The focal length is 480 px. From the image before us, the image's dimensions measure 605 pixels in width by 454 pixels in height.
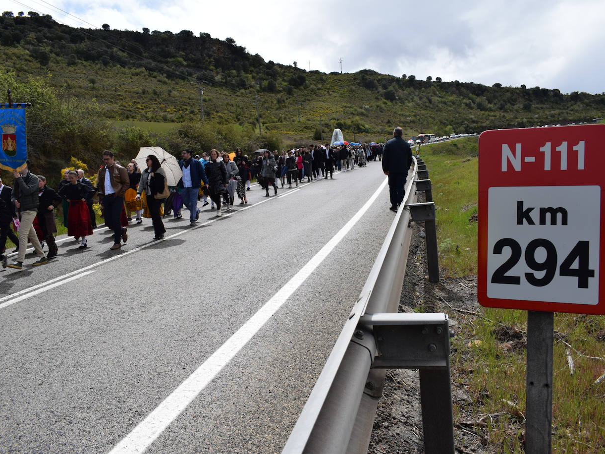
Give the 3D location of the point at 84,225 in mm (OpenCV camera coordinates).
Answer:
(-4805, -28, 10477)

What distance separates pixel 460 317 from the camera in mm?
4672

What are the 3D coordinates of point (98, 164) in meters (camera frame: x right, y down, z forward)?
(-10.60, -3.23, 24.69)

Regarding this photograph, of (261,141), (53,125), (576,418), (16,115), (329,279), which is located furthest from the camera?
(261,141)

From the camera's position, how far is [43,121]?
22583 millimetres

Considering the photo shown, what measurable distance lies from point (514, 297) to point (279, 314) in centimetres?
351

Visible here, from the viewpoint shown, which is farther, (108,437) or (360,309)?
(108,437)

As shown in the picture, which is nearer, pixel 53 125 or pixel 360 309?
pixel 360 309

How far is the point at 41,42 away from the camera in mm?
72423

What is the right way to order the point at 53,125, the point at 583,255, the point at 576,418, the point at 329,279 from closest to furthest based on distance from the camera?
the point at 583,255, the point at 576,418, the point at 329,279, the point at 53,125

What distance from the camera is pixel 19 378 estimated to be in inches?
160

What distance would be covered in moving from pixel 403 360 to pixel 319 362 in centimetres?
211

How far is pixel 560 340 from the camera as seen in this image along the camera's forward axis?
3.90 meters

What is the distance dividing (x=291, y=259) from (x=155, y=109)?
54672 mm

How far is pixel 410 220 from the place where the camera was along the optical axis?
523 cm

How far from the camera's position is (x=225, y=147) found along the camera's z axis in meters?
35.9

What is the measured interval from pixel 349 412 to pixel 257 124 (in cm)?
7100

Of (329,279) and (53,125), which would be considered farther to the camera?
(53,125)

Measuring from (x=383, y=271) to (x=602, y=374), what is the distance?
181cm

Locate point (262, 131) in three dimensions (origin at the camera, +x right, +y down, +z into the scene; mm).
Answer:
(-5370, -12992, 64637)

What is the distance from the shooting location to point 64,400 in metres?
3.61

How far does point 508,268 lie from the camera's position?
6.34ft

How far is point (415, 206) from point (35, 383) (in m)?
4.15
